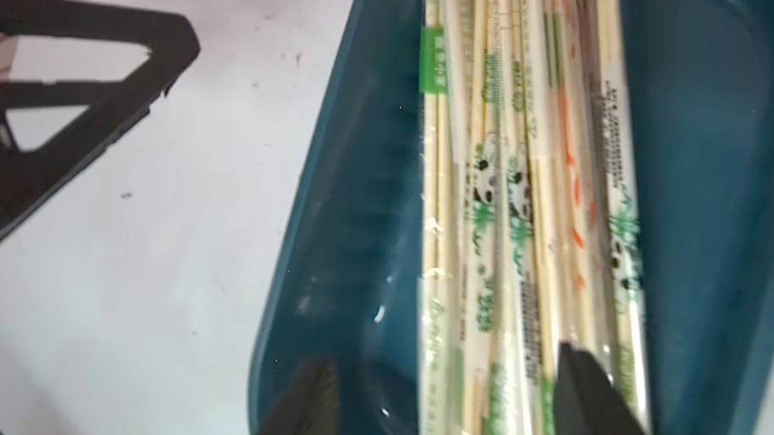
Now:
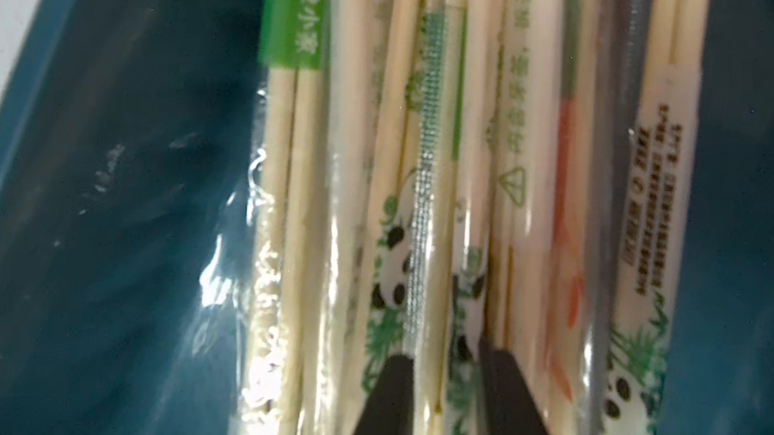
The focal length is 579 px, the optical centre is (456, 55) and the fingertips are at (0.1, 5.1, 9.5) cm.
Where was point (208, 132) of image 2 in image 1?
[403, 138]
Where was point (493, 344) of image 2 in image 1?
[529, 210]
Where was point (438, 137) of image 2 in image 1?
[499, 112]
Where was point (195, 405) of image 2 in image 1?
[403, 278]
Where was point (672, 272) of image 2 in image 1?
[629, 171]
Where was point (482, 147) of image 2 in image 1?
[515, 112]
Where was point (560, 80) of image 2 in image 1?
[547, 74]
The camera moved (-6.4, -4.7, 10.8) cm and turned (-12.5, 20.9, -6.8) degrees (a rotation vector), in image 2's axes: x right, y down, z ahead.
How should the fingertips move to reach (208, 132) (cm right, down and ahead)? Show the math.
In image 1: (403, 138)
Lens distortion: small
Without the rotation = (403, 138) rotated by (12.5, -20.9, 6.8) degrees = (170, -9)
Parallax in y = -9 - 132 = -141 px
Pixels from centre = -9 - 55 = -64 px
Depth = (focal length × move down - pixels from centre × move ahead) / parallax = (579 × (-4.7) - (-64) × 10.8) / (-141) = (-2721.3 - (-691.2)) / (-141) = -2030.1 / (-141) = 14.4 cm
Right of the camera = (x - centre x) × depth / focal length = (208 - 456) × 14.4 / 579 = -6.2 cm
Down from the camera = (y - centre y) × depth / focal length = (132 - 55) × 14.4 / 579 = 1.9 cm
Offset = (right, down, depth) - fingertips = (-6.2, 1.9, 14.4) - (0.1, 5.1, 9.5) = (-6.3, -3.2, 4.9) cm
Would closing now pinch that exact spot? no
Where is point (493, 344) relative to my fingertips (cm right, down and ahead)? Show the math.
In image 1: (529, 210)
Lens distortion: small
Without the rotation = (529, 210) rotated by (12.5, -20.9, 6.8) degrees = (304, 76)
Parallax in y = 76 - 344 = -268 px
Pixels from centre = 76 - 55 = 21 px
Depth = (focal length × move down - pixels from centre × move ahead) / parallax = (579 × (-4.7) - 21 × 10.8) / (-268) = (-2721.3 - 226.8) / (-268) = -2948.1 / (-268) = 11.0 cm
Right of the camera ≈ 0.7 cm
Down from the camera ≈ 5.1 cm
Offset = (right, down, depth) - fingertips = (0.7, 5.1, 11.0) - (0.1, 5.1, 9.5) = (0.6, 0.0, 1.5) cm
Would closing now pinch that exact spot? maybe
